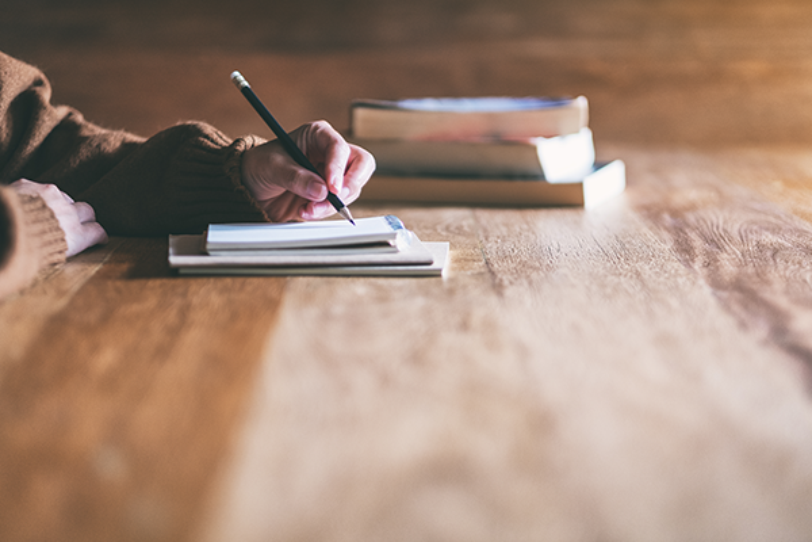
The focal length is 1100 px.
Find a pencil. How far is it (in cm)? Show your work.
Location: (286, 140)
Edge pixels: (232, 73), (353, 225)
Apparent size = sqrt((353 - 232)^2 + (225 - 73)^2) = 194 px
Real size ≈ 15.2 cm
Depth = focal length * real size / apparent size = 1100 * 15.2 / 194 = 86.2 cm
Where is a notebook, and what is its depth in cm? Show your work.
Location: (307, 263)
Edge pixels: (169, 260), (445, 263)
Apparent size = sqrt((445 - 169)^2 + (263 - 260)^2) = 276 px
Real size ≈ 19.6 cm
Depth = focal length * real size / apparent size = 1100 * 19.6 / 276 = 78.1 cm
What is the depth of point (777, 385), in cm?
62.1
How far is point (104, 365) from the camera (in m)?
0.644
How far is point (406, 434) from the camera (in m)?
0.579
